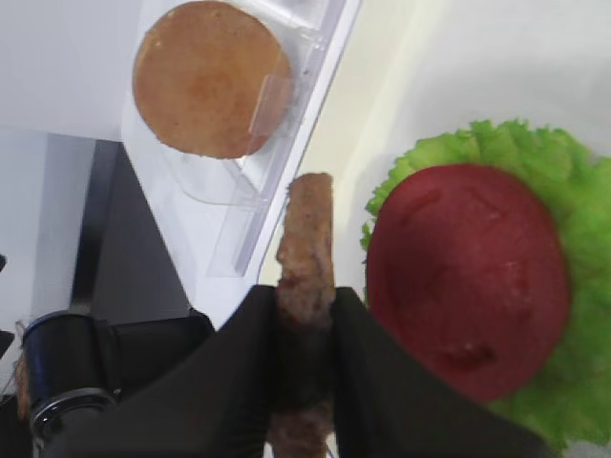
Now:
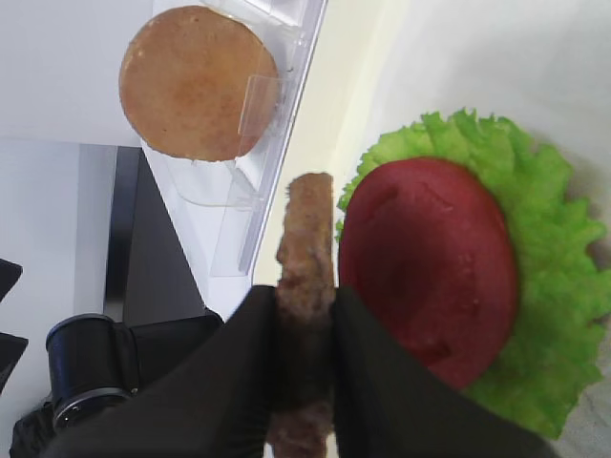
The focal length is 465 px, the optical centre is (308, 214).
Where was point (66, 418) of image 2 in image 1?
[45, 418]
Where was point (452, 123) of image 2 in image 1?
[503, 132]
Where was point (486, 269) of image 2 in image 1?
[537, 277]
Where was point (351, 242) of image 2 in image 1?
[383, 246]
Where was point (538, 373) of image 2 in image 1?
[586, 380]
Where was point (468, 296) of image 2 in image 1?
[516, 302]
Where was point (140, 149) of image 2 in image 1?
[120, 143]
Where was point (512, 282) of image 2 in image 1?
[564, 290]
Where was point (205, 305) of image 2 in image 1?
[191, 306]
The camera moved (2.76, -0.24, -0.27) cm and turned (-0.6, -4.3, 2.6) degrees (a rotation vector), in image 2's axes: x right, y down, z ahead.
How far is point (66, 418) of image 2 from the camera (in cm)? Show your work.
In image 1: (45, 418)
Lens distortion: small
Corrected for the turn = (45, 418) rotated by (0.6, 4.3, -2.6) degrees = (99, 415)
Shift in x = 99 - 66 = 33 px
Pixels from centre = 99 - 308 = -209 px
Depth = (focal length × move right - pixels from centre × move ahead) / shift = (465 × 2.76 - (-209) × (-0.27)) / 33 = (1283.4 - 56.43) / 33 = 1226.97 / 33 = 37.2 cm
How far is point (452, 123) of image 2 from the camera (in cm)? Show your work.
In image 1: (503, 132)
Lens distortion: small
Corrected for the turn = (503, 132) rotated by (0.6, 4.3, -2.6) degrees = (542, 114)
Shift in x = 542 - 452 = 90 px
Pixels from centre = 542 - 308 = 234 px
Depth = (focal length × move right - pixels from centre × move ahead) / shift = (465 × 2.76 - 234 × (-0.27)) / 90 = (1283.4 - (-63.18)) / 90 = 1346.58 / 90 = 15.0 cm
